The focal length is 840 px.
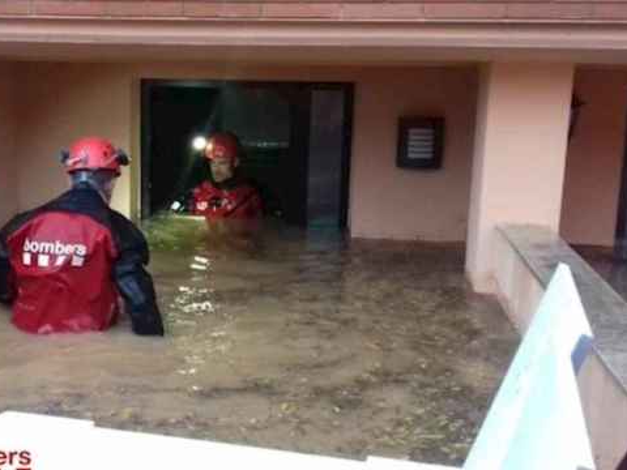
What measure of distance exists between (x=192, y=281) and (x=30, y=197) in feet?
9.45

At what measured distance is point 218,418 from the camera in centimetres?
384

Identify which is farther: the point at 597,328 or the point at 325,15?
the point at 325,15

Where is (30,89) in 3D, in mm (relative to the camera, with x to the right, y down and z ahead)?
(-2817, -1451, 8428)

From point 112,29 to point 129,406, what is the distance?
2.71 m

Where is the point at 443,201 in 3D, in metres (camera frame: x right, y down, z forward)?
(1.29, -0.33, 8.33)

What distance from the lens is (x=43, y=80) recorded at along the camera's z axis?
843 cm

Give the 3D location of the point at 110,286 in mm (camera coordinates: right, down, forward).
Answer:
(-1217, 309, 5068)

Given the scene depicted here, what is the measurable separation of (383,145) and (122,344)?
4208 mm

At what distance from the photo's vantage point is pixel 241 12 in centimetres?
536

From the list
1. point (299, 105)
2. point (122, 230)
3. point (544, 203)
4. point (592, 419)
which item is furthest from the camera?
point (299, 105)

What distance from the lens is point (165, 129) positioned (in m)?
9.65

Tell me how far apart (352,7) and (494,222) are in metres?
1.93

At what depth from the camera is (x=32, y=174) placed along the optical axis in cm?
842

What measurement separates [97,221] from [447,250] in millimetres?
3921

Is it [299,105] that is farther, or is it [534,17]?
[299,105]

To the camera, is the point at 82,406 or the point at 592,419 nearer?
the point at 592,419

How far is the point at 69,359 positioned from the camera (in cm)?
455

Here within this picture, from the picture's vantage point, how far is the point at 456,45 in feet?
17.7

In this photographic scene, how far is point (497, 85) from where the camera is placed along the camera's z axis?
5.99 m

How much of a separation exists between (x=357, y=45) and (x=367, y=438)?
9.12ft

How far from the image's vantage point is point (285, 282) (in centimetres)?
642

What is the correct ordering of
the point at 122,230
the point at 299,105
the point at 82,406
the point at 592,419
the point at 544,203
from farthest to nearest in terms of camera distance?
1. the point at 299,105
2. the point at 544,203
3. the point at 122,230
4. the point at 82,406
5. the point at 592,419
